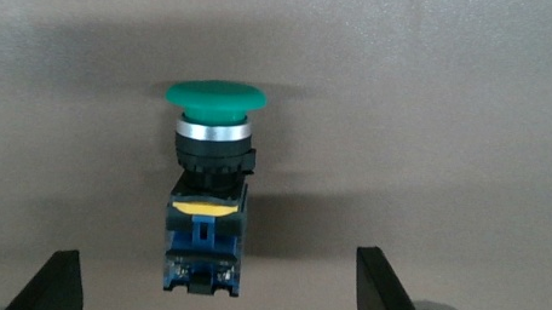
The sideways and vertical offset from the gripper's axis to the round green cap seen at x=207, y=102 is 0.4 cm to the left and 5.3 cm up.
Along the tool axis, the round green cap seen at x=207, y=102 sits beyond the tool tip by 1.1 cm.
